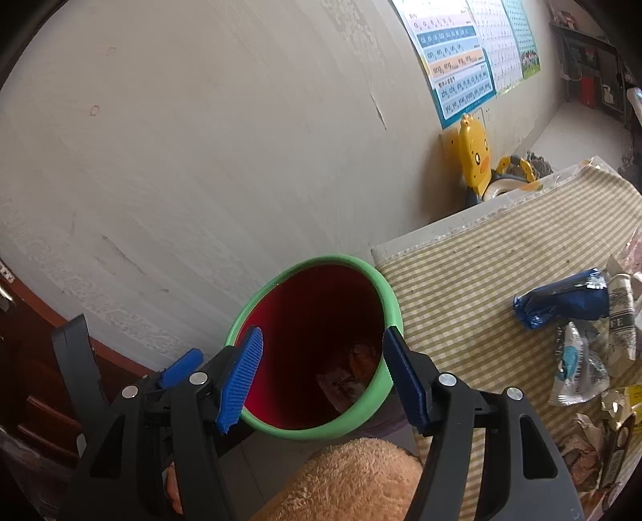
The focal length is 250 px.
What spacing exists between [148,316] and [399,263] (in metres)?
0.525

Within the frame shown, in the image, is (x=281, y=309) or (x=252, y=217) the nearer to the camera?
(x=281, y=309)

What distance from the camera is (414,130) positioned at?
511 millimetres

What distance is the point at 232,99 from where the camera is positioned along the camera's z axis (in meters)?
0.320

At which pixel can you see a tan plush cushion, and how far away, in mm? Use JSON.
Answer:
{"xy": [353, 481], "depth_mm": 146}

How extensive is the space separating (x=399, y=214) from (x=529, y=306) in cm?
50.3

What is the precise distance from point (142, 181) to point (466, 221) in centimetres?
51.1

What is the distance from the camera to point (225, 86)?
0.300 metres

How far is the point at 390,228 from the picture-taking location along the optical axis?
647 millimetres

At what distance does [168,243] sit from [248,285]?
0.673ft

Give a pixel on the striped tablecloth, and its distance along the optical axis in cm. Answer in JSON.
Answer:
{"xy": [482, 281], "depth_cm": 23.9}

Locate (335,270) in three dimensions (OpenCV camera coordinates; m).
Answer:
(0.019, 0.000, 0.334)

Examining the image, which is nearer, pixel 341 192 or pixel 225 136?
pixel 225 136

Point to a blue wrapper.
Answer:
(562, 303)

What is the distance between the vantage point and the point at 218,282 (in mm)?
502

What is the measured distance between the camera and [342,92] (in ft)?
1.286

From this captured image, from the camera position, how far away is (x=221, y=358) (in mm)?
90

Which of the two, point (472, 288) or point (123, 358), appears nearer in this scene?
point (472, 288)

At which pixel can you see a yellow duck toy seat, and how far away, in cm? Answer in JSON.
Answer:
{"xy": [476, 160], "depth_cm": 53.5}

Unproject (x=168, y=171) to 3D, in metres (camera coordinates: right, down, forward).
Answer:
(-0.258, -0.168, 0.336)

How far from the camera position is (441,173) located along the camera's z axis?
2.062 ft
